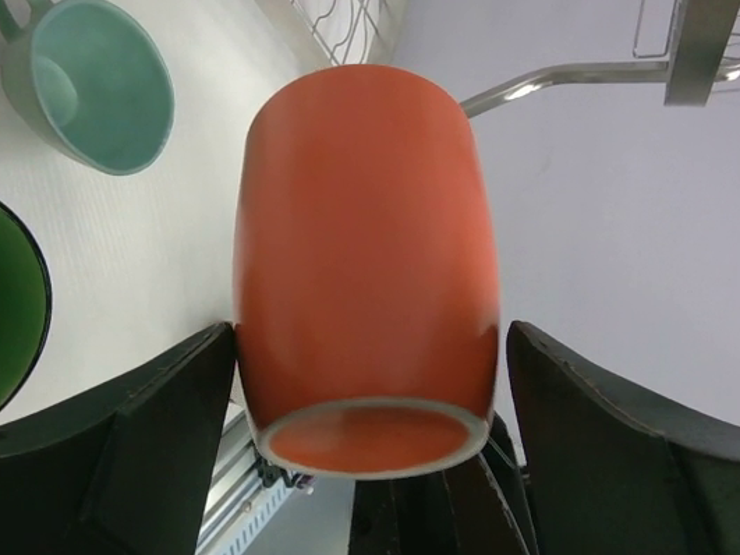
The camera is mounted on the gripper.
Q: Is the 10 centimeters opening of the gripper too small for the orange mug at <368, 314>? Answer yes or no.
A: no
Q: Which way, left or right, should the green-lined mug at <84, 70> be dragged across the image to reach the orange mug at <368, 314>?
A: right
Q: To reach the orange mug at <368, 314>, which is stationary, would the green-lined mug at <84, 70> move closer to the camera or farther from the camera?
A: closer
Q: To bring the green-lined mug at <84, 70> over to the orange mug at <368, 314>, does the robot need to move it down or up in the image?
A: down
